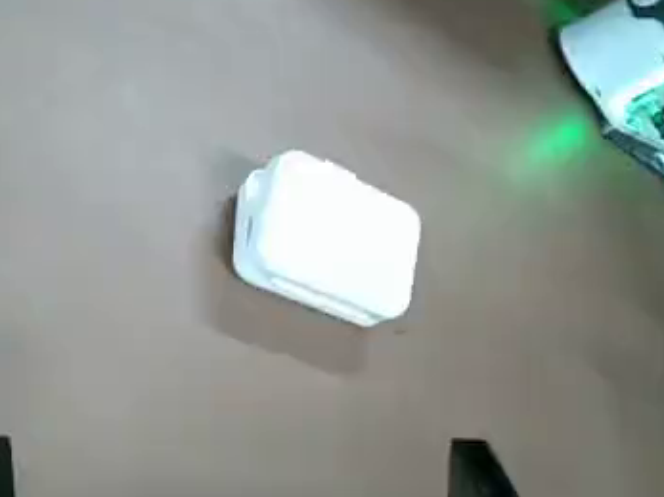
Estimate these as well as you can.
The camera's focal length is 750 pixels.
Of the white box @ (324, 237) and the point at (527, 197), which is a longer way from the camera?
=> point at (527, 197)
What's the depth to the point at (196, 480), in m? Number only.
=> 0.352
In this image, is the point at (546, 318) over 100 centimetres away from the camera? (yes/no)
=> No.
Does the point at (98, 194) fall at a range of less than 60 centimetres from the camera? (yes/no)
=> Yes.
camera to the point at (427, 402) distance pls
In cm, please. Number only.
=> 47.9
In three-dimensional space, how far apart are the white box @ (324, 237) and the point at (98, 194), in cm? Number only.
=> 12.6
